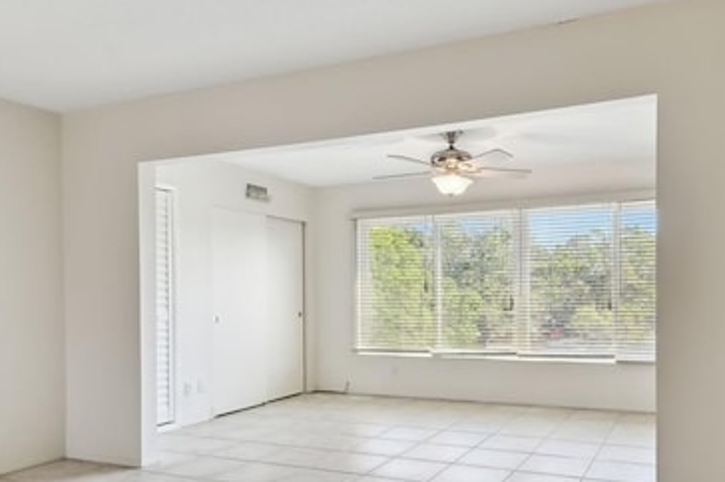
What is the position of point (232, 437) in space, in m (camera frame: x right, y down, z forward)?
(-1.07, 1.66, 5.05)

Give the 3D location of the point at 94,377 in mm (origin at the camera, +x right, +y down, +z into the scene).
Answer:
(-1948, 1018, 4585)

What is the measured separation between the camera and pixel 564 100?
9.57ft

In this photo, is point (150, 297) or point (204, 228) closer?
point (150, 297)

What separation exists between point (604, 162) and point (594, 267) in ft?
3.43

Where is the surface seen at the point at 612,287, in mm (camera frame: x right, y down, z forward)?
(2473, 463, 5476)

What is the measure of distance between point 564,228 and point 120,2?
4.35 meters

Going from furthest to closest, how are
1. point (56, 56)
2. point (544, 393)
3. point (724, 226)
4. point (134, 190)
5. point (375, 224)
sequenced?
point (375, 224)
point (544, 393)
point (134, 190)
point (56, 56)
point (724, 226)

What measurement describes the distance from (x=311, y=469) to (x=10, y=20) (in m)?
3.12

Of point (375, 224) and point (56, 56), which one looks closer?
point (56, 56)

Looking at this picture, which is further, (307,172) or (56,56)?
(307,172)

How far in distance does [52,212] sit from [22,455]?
177cm

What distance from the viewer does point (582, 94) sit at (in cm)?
287

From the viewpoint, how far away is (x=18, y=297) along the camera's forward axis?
4.52 metres

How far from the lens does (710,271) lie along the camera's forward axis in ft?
8.36

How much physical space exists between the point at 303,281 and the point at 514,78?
15.2 ft

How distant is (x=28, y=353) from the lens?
455 centimetres

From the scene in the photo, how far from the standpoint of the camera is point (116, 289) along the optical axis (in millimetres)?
4504

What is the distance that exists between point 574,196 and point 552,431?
2323 mm

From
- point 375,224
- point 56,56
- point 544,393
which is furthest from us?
point 375,224

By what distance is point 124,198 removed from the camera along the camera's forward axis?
4.49 m

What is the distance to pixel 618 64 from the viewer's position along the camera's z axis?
2.79 meters

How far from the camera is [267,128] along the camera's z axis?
154 inches
